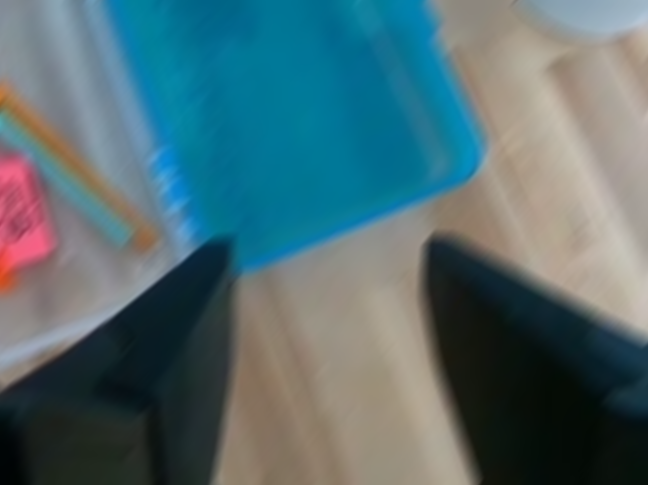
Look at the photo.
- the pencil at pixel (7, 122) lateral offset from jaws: Left: 13 cm.
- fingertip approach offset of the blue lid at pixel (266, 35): 23 cm.
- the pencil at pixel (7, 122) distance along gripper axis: 18 cm.
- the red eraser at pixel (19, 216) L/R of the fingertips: Left.
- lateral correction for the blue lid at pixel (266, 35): Left.
